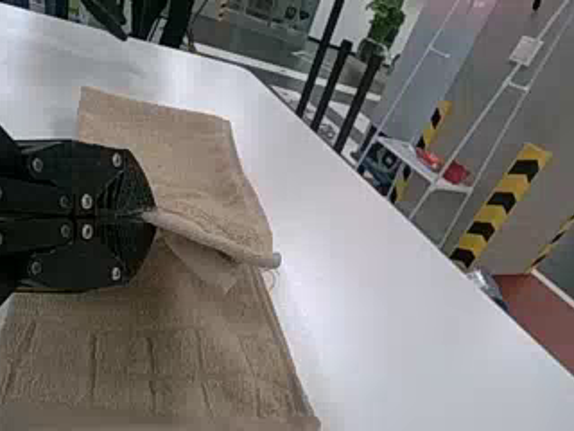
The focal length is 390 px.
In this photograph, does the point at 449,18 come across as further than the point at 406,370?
Yes

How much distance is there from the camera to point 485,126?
2.083 m

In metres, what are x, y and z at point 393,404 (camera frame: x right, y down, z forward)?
(0.072, 0.128, 0.263)

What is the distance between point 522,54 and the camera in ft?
6.277

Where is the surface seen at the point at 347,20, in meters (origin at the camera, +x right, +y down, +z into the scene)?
(1.342, -4.356, 8.660)

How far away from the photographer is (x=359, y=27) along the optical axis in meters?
8.954

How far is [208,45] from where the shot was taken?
5466mm

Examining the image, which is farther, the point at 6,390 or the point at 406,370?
the point at 406,370

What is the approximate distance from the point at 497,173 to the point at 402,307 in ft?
6.473

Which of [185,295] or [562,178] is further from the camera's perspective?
[562,178]

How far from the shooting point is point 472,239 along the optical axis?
2.156m

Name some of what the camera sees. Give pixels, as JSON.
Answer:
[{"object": "towel", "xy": [205, 236]}]

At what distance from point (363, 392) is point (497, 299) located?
1957mm

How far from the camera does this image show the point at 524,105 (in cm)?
192.2

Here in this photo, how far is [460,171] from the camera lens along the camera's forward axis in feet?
6.618

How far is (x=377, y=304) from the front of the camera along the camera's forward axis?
0.351 metres

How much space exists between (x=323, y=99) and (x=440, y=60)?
0.753 metres

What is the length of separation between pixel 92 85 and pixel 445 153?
7.106ft
